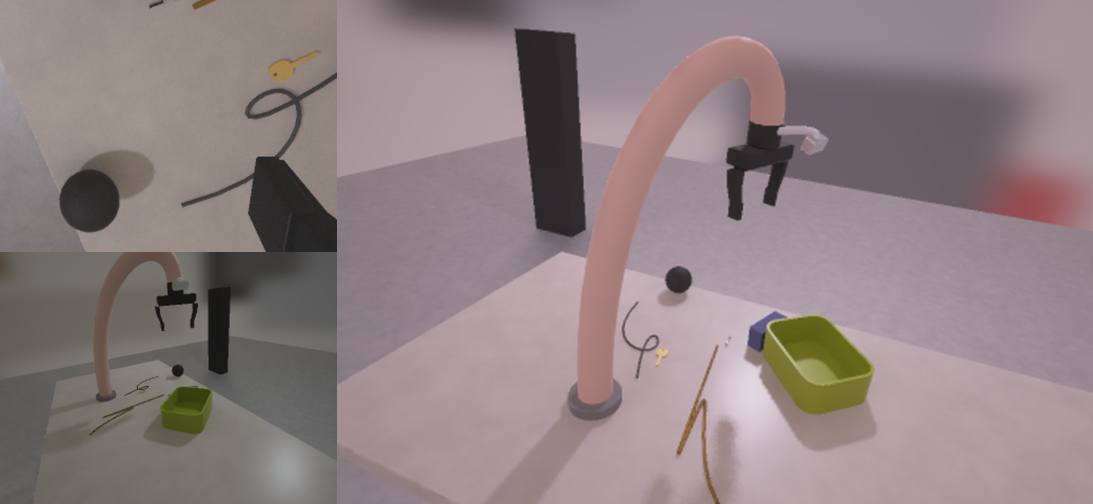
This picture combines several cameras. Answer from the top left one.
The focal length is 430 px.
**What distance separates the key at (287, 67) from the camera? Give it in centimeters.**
around 46.0 centimeters

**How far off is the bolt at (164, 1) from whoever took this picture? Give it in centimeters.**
around 40.9 centimeters

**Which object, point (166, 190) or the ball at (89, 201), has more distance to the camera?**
point (166, 190)

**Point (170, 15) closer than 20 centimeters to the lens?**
no

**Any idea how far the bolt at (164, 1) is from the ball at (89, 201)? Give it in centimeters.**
around 21.5 centimeters

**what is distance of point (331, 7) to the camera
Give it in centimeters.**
around 43.8 centimeters

